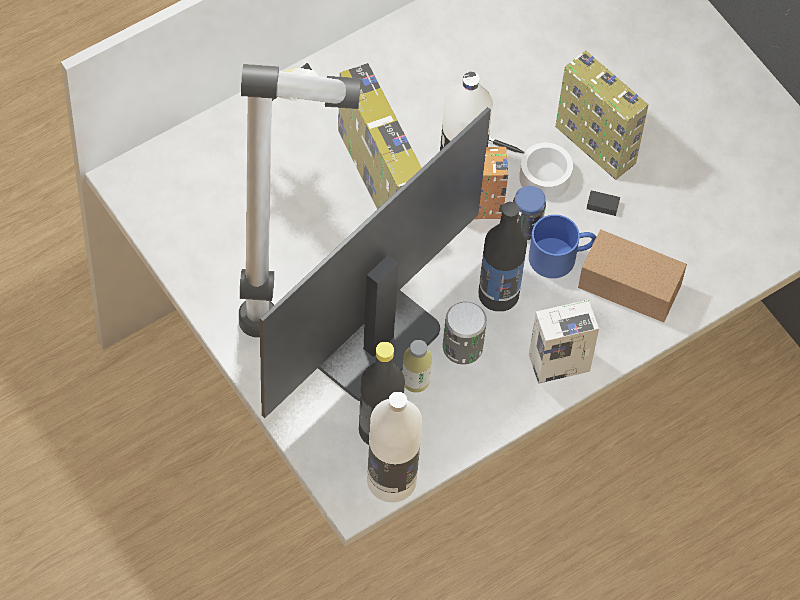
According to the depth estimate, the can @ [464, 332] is 15.5 ft from the camera.
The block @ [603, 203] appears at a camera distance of 16.3 ft.
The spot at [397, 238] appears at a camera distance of 15.0 ft.
